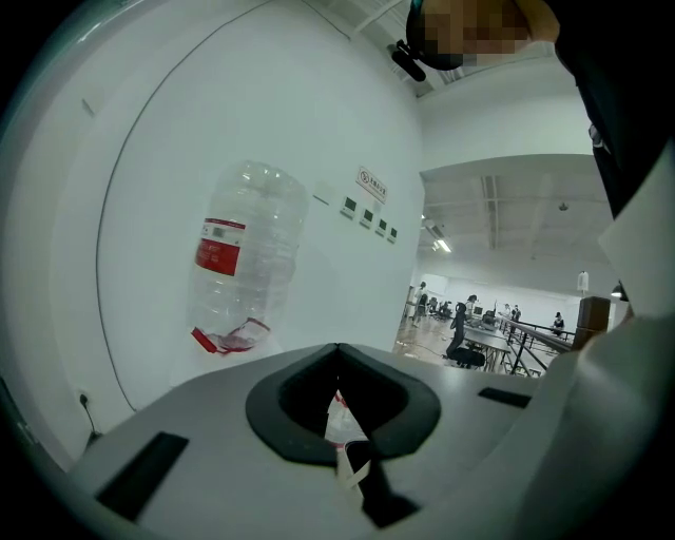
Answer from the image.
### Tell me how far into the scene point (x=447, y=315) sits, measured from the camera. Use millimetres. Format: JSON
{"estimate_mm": 4332}

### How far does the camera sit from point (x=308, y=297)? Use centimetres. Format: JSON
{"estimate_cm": 65.9}

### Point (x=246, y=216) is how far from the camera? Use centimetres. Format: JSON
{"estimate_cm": 26.8}

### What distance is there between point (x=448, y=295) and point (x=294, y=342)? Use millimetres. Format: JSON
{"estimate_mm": 5872}

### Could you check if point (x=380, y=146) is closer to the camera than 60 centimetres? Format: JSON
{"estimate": false}

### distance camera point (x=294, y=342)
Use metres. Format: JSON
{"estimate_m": 0.639}

